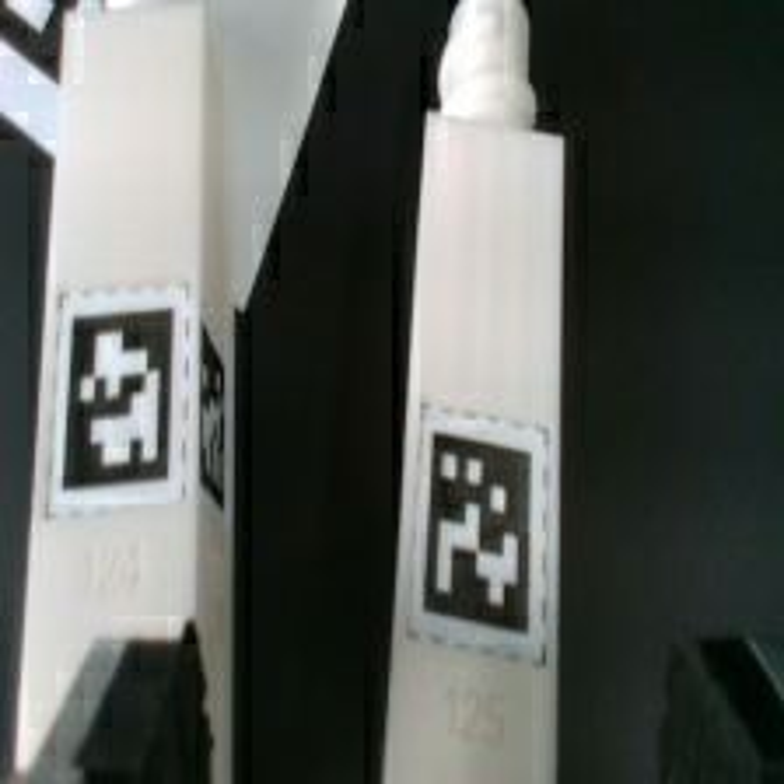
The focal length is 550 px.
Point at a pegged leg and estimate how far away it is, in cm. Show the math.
Position in the image: (491, 386)
Edge pixels: (411, 391), (558, 394)
Size in the image = sqrt((558 - 411)**2 + (394 - 391)**2) = 147 px
Actual size ~ 3.0 cm
Depth = focal length * actual size / size in the image = 550 * 3.0 / 147 = 11.2 cm
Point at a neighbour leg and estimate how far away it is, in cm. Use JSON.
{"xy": [124, 351], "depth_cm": 11.0}
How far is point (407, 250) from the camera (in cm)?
15.0
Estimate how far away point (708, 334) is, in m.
0.150
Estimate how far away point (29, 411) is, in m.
0.137
